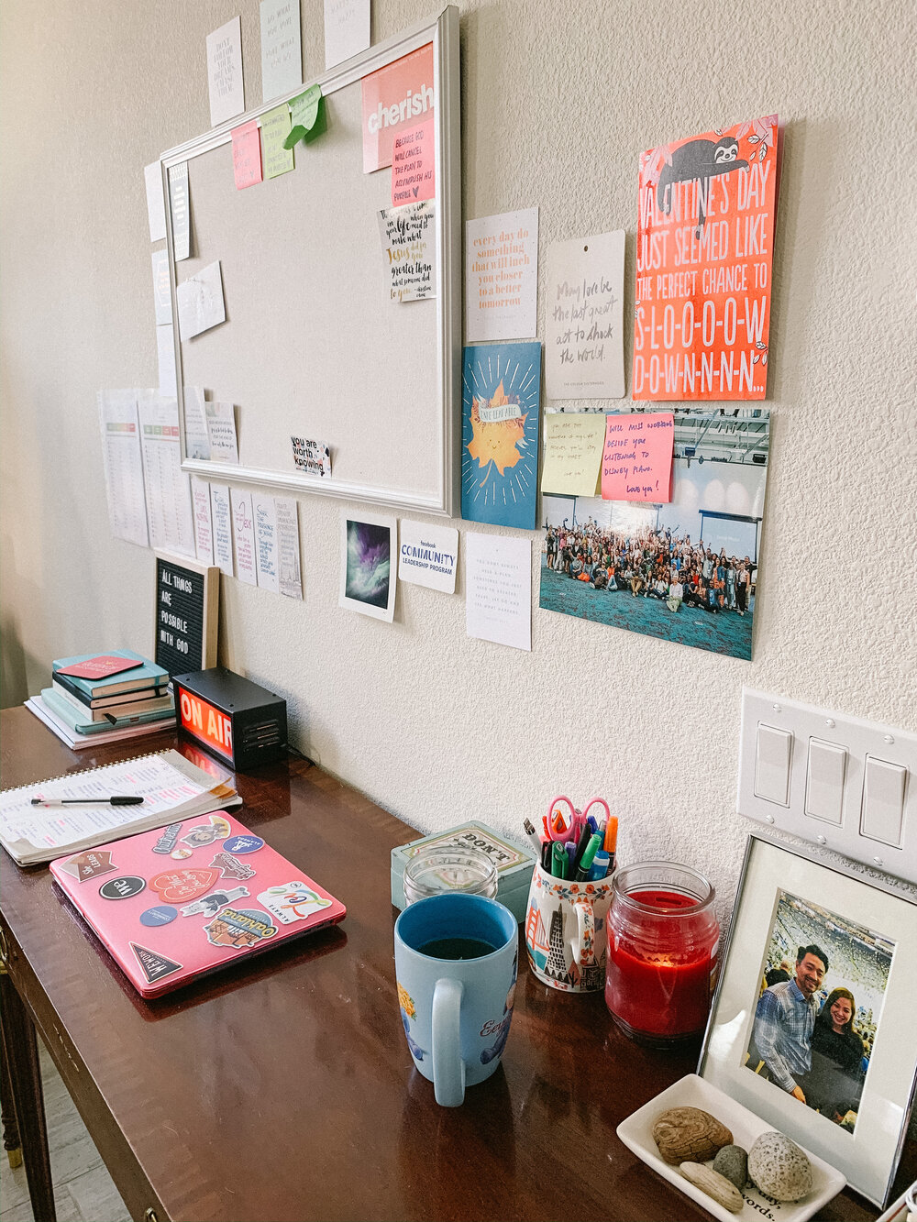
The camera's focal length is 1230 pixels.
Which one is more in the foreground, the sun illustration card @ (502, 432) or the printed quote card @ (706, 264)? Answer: It looks like the printed quote card is nearer.
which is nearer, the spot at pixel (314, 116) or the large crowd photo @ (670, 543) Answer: I'd say the large crowd photo @ (670, 543).
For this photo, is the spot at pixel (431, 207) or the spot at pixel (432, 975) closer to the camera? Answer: The spot at pixel (432, 975), it seems.
